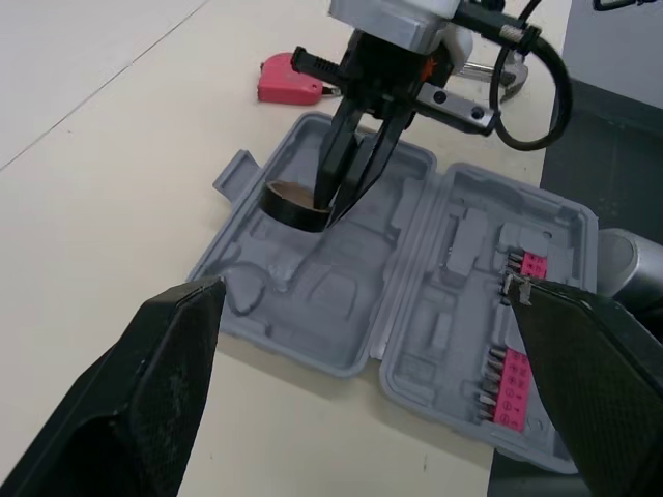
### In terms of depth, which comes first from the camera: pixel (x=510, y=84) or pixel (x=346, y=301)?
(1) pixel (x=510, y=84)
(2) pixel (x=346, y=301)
(2) pixel (x=346, y=301)

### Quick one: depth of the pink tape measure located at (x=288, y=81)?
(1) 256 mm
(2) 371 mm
(2) 371 mm

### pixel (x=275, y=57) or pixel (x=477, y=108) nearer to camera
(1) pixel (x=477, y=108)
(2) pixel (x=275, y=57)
(1) pixel (x=477, y=108)

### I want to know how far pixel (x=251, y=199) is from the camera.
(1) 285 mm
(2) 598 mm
(1) 285 mm

